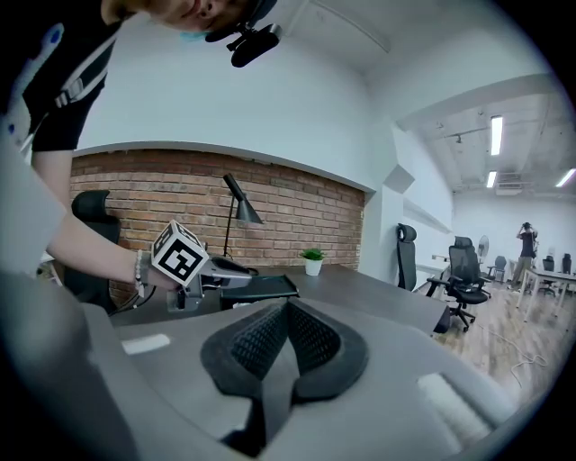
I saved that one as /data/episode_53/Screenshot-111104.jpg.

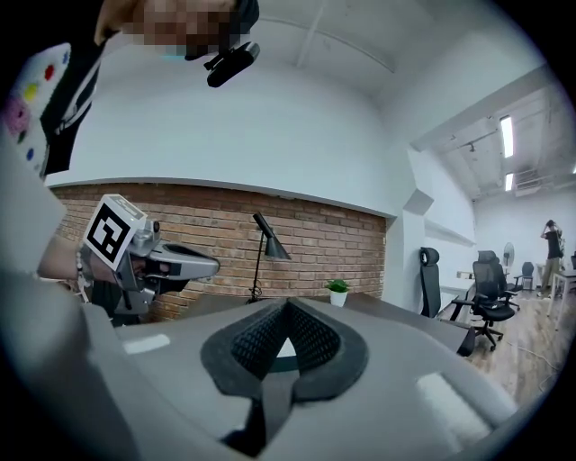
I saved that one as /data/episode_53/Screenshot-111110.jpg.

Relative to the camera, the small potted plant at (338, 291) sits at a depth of 762 mm.
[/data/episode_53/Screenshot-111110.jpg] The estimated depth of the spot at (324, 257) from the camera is 970 mm.
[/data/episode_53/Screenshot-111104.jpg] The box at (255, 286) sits 443 mm from the camera.
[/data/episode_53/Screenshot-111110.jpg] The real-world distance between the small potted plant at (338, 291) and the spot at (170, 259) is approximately 834 mm.
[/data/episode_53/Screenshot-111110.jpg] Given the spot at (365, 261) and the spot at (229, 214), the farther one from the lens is the spot at (365, 261).
